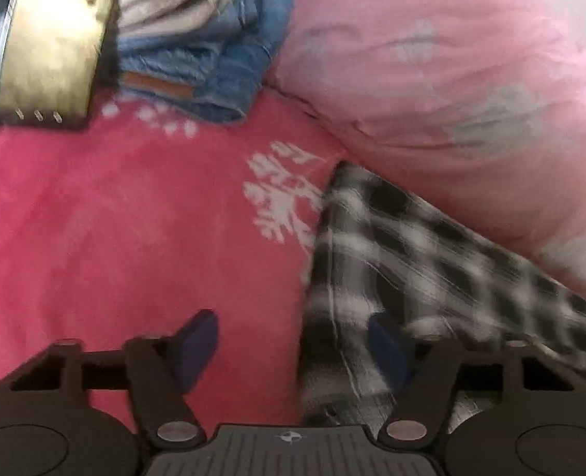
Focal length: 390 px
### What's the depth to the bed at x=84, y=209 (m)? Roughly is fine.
The bed at x=84, y=209 sits about 0.18 m away.

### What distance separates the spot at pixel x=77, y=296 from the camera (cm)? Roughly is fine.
It's roughly 15 cm from the lens.

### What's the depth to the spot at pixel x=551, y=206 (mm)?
Somewhere near 347 mm.

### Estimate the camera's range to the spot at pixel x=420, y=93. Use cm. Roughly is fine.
Looks like 32 cm.

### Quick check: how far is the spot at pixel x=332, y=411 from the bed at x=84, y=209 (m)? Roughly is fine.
approx 0.16 m

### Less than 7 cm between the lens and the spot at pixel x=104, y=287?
nope

